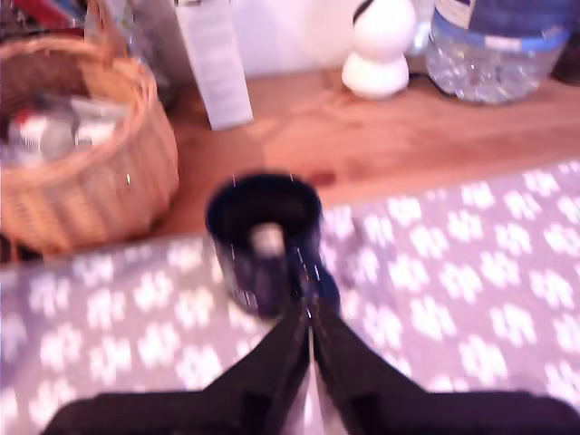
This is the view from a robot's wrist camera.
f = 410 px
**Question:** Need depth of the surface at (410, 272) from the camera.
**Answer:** It's 34.4 cm away.

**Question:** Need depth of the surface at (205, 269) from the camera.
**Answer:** It's 35.5 cm away.

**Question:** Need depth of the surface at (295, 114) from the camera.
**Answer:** It's 53.2 cm away.

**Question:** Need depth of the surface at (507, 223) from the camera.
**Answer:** It's 37.8 cm away.

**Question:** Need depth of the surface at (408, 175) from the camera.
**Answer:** It's 43.9 cm away.

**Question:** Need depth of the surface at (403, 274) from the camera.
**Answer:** It's 34.3 cm away.

